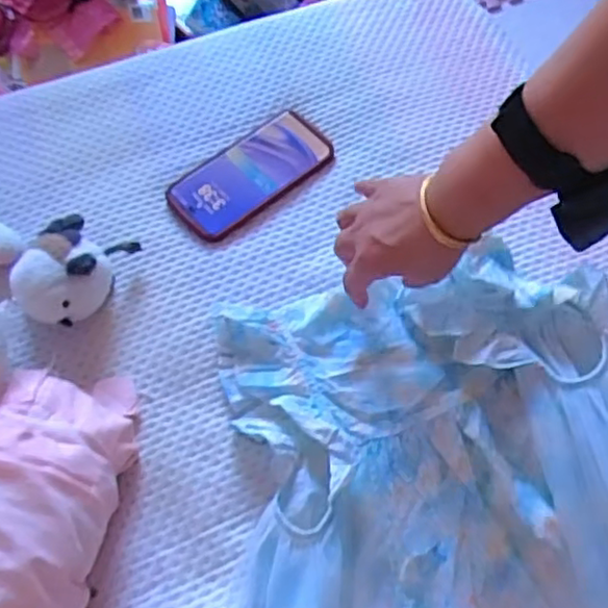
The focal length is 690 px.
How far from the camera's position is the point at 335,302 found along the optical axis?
61.8 cm

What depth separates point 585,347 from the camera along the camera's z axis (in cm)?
58.8

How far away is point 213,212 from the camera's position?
2.268ft

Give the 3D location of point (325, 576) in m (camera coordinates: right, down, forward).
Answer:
(0.016, 0.194, 0.503)

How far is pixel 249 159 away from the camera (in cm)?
72.1

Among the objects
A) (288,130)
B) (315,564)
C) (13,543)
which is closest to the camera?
(13,543)

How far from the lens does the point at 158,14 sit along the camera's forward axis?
4.857ft

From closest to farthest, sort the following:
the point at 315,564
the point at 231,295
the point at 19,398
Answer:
1. the point at 315,564
2. the point at 19,398
3. the point at 231,295

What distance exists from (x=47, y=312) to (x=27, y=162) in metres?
0.213

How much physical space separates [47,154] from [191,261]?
0.211 m

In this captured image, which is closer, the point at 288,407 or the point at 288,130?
the point at 288,407

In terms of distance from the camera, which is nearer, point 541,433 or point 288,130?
point 541,433

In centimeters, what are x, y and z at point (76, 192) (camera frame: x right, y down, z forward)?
(-23.2, -11.5, 71.2)

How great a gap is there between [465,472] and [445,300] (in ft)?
0.490

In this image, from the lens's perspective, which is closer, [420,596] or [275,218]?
[420,596]

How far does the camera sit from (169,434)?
1.941ft

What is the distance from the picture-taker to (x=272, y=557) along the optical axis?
0.517 metres

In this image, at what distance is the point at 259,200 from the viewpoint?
704 mm

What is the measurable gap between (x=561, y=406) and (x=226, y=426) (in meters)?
0.274

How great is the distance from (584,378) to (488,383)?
0.076 metres

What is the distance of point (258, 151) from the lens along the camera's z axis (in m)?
0.724

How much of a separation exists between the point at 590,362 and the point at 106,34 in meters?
1.196

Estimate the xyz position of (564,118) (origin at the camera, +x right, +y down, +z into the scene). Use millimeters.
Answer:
(151, -108, 393)
